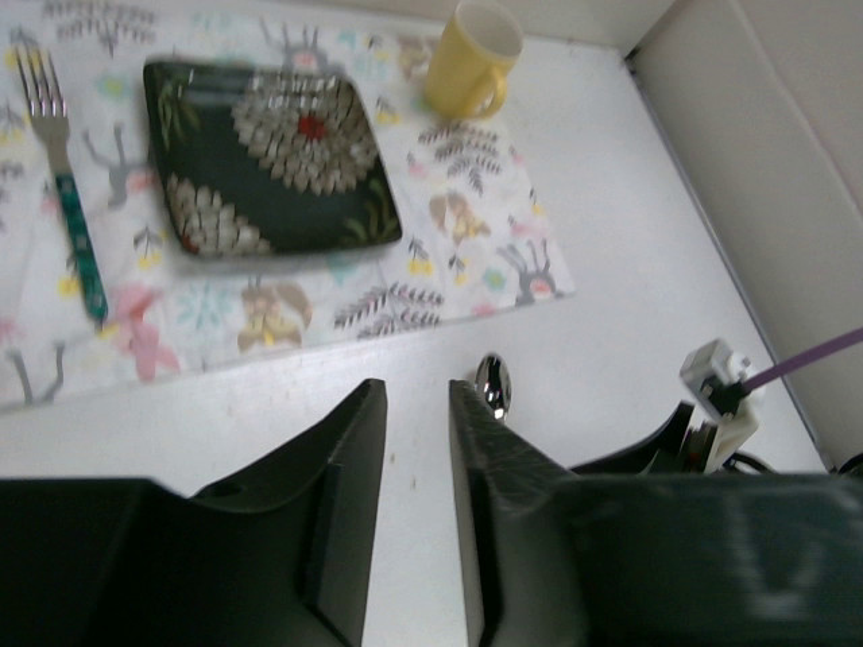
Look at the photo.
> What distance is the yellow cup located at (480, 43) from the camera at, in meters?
0.553 meters
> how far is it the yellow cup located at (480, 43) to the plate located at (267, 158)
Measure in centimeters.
26.1 centimeters
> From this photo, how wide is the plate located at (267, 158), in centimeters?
19.4 centimeters
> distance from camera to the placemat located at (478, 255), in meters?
0.544 meters
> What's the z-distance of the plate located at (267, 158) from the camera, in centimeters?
46.8 centimeters
